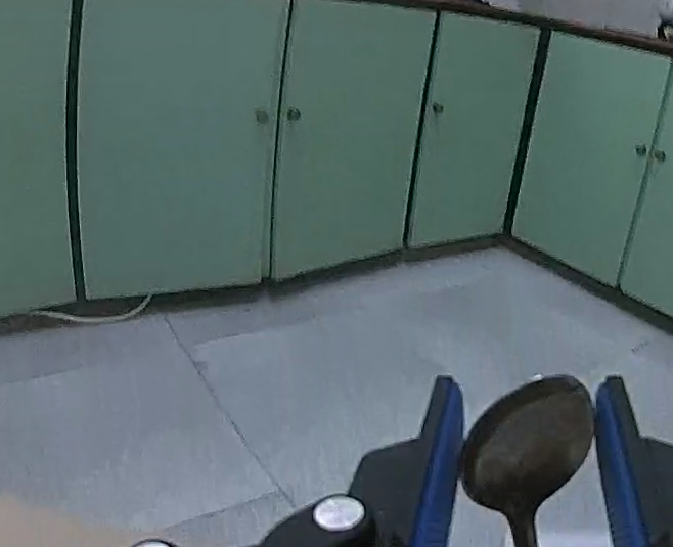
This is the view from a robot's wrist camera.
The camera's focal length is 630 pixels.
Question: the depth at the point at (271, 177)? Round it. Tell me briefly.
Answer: The depth is 1.5 metres.

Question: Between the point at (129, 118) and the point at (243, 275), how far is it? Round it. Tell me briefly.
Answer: Just about 0.5 metres.

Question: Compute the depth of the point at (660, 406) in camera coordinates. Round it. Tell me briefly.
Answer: About 1.3 metres from the camera.

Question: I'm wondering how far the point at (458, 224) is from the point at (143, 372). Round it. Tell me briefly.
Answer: About 1.1 metres, straight-line.

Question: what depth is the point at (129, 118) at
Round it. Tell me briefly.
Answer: Maybe 1.3 metres.

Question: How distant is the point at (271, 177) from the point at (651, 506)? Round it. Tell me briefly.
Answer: Best guess: 1.5 metres.

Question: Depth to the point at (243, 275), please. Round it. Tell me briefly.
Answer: The camera is 1.6 metres from the point at (243, 275).

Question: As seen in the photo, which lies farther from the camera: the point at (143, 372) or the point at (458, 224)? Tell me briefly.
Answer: I think the point at (458, 224).

